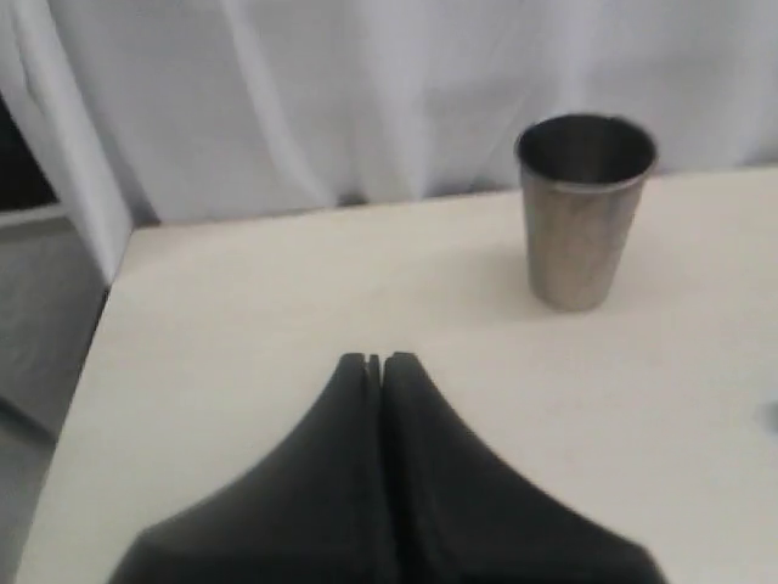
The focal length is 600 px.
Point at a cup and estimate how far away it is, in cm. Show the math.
Position in the image: (587, 163)
Endpoints: (582, 114), (602, 301)
Apparent span = sqrt((602 - 582)^2 + (301 - 114)^2) = 188 px
True span: about 14.7 cm
Distance from the camera = focal length * true span / apparent span = 600 * 14.7 / 188 = 46.9 cm
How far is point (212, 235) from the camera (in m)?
0.600
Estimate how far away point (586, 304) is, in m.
0.469
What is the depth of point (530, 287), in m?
0.493
